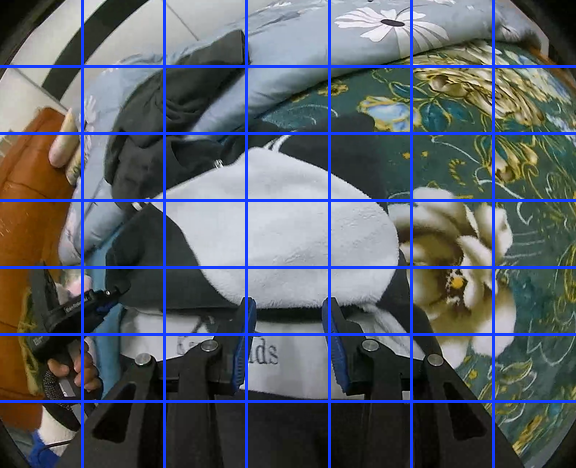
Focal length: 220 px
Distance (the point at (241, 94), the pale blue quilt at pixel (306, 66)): 11 centimeters
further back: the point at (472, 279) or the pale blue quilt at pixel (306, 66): the pale blue quilt at pixel (306, 66)
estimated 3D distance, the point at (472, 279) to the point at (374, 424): 16 centimeters
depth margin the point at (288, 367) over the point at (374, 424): 11 centimeters
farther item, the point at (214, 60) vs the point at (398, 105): the point at (214, 60)
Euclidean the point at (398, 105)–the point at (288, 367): 31 centimeters
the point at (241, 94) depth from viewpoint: 29 centimeters
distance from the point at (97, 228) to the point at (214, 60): 44 centimeters
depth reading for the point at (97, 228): 39 centimeters
